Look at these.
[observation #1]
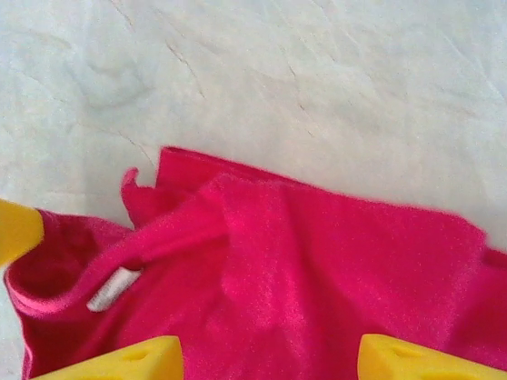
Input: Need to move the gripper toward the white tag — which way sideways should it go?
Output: left
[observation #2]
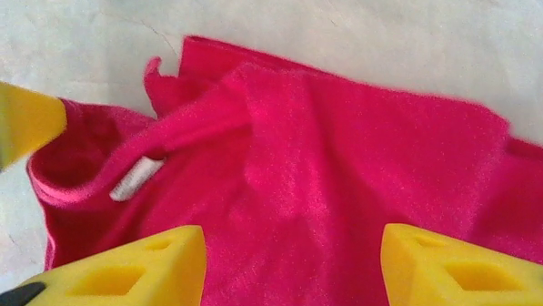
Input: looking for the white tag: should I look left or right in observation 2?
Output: left
